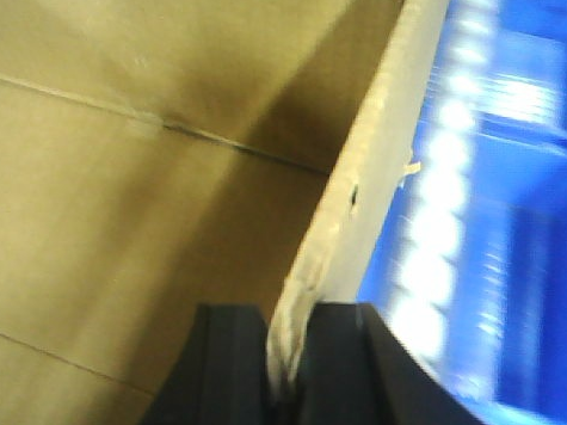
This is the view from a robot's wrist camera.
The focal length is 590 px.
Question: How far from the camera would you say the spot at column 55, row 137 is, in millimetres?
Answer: 366mm

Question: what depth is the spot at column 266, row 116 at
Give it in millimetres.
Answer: 328mm

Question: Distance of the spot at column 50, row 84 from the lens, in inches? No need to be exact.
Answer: 15in

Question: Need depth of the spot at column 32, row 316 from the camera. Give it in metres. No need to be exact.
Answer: 0.31m

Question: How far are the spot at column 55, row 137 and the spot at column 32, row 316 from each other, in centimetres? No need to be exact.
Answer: 12cm

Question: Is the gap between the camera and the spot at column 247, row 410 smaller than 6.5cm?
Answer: No

